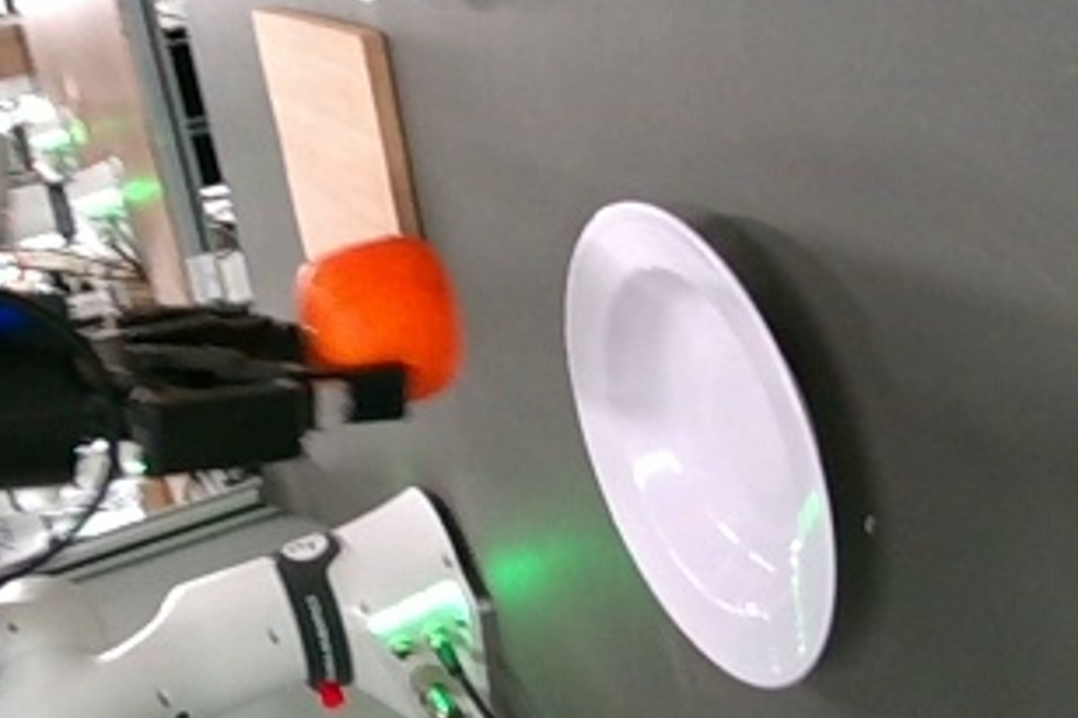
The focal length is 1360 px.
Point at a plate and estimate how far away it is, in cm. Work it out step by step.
Pixel: (687, 394)
Edge pixels: (621, 206), (781, 684)
Size in pixels = sqrt((781 - 621)^2 + (684 - 206)^2) = 504 px
Real size ≈ 21.4 cm
Depth = focal length * real size / size in pixels = 1360 * 21.4 / 504 = 57.7 cm
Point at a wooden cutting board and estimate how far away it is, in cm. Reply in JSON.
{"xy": [327, 71], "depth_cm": 104.4}
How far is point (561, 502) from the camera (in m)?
0.866
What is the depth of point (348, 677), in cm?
111.0
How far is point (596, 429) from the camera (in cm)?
69.3
